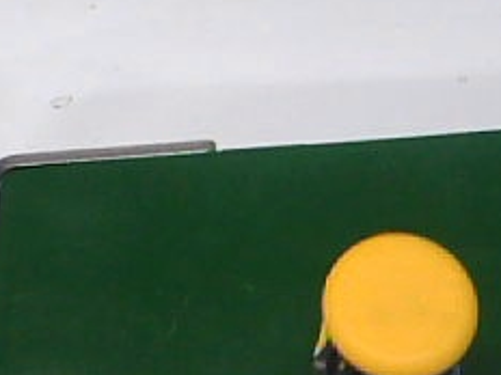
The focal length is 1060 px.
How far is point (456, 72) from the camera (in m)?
0.475
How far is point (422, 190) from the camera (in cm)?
36.3
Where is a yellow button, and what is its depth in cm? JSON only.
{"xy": [400, 304], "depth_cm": 27.8}
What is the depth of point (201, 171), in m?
0.371
